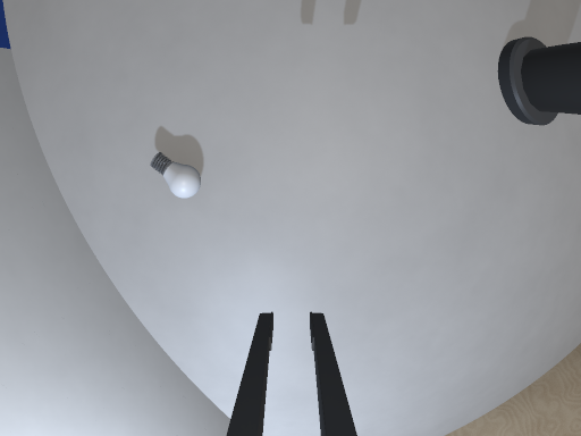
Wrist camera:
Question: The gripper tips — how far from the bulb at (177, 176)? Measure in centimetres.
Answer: Close to 13.3 centimetres.

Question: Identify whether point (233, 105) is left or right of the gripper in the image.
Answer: Left, no doubt.

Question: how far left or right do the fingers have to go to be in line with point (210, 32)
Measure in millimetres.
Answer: 63 millimetres left or so.

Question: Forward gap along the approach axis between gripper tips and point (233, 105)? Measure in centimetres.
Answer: Roughly 11.4 centimetres.

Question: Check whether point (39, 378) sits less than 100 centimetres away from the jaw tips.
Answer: Yes.

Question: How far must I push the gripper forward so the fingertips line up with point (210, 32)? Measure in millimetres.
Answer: 111 millimetres ahead.

